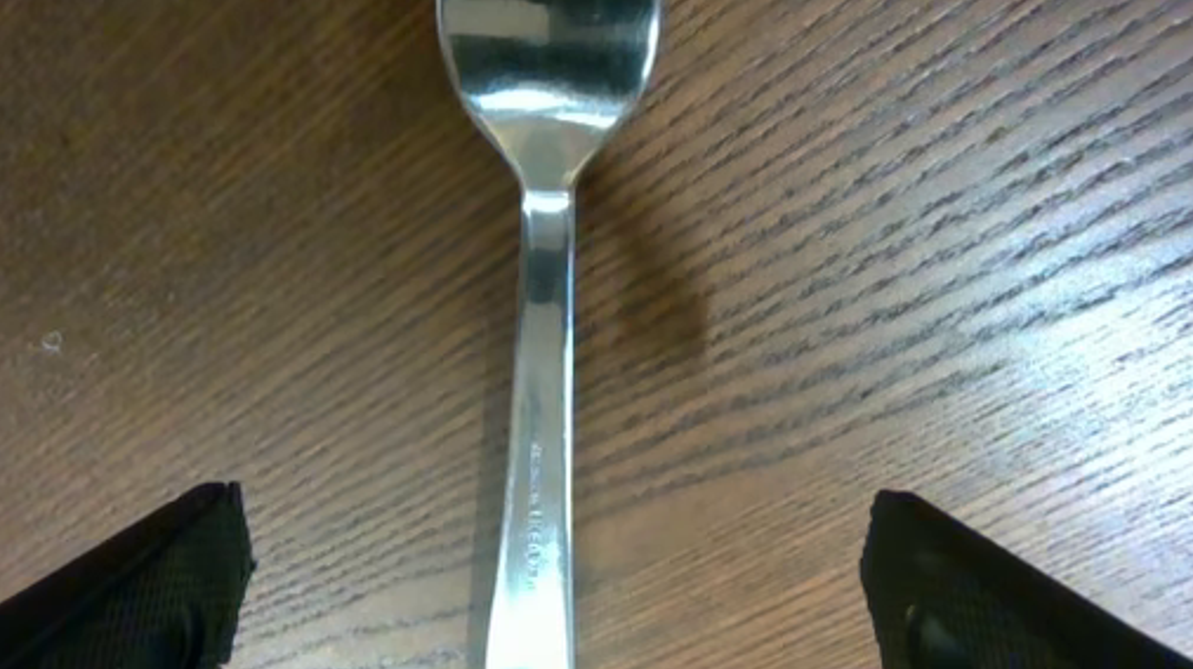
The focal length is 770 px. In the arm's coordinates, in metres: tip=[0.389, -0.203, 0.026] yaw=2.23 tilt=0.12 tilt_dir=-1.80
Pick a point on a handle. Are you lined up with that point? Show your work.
Handle: pixel (543, 368)
Spot straight below the gripper: (562, 411)
Gap right in the image: about -0.003 m
Gap up in the image: about 0.007 m
Image right, in the arm's axes = (cos(yaw), sin(yaw)) = (cos(2.23), sin(2.23)) = (-0.612, 0.790)
Image up, in the arm's axes = (-sin(yaw), cos(yaw)) = (-0.790, -0.612)
Move = gap right * image right + gap up * image up = -0.003 * (-0.612, 0.790) + 0.007 * (-0.790, -0.612) = (-0.004, -0.007) m
Target = tip + move = (0.389, -0.203) + (-0.004, -0.007) = (0.385, -0.210) m
Distance to move = sqrt((-0.004)^2 + (-0.007)^2) = 0.008 m
Lined up (within 0.02 m)? 0.008 < 0.02, so yes
